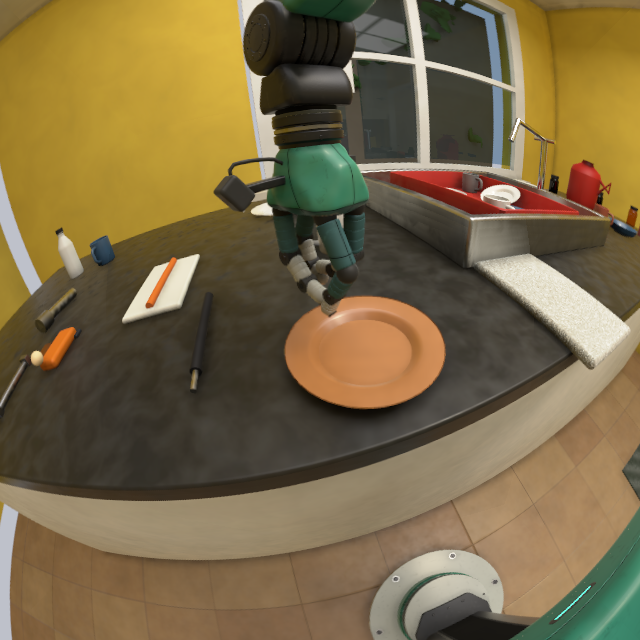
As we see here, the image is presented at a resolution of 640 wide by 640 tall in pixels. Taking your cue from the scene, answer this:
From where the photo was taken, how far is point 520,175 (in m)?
1.549

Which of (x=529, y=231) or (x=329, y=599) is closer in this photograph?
(x=529, y=231)

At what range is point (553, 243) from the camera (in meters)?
0.457

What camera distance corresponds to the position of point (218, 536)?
0.433 m

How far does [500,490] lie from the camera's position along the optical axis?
0.803m

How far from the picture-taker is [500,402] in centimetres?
24.2

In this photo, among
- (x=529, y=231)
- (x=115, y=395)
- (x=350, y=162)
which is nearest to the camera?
(x=350, y=162)

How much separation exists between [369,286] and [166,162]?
1.351m

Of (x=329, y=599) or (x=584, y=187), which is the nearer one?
(x=329, y=599)

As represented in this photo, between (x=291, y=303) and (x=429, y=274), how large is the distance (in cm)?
23.8

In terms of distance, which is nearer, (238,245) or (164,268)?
(164,268)

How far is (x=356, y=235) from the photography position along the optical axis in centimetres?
23.8

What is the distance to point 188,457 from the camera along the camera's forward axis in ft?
0.709

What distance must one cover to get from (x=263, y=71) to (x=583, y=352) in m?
0.454

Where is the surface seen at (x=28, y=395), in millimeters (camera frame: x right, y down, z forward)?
(-528, 137, 275)

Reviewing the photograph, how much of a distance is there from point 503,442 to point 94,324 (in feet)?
3.094

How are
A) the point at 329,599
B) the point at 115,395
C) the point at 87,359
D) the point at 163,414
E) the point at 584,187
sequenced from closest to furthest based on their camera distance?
the point at 163,414 < the point at 115,395 < the point at 87,359 < the point at 329,599 < the point at 584,187

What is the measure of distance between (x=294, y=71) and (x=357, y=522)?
0.830 m

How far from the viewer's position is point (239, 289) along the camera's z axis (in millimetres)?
459

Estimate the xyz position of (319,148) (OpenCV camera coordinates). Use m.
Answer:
(0.000, -0.132, 0.182)

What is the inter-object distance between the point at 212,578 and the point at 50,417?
925 mm

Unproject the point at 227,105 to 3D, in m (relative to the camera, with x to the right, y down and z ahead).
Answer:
(-0.464, -1.076, 1.017)

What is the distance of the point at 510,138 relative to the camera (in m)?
0.594
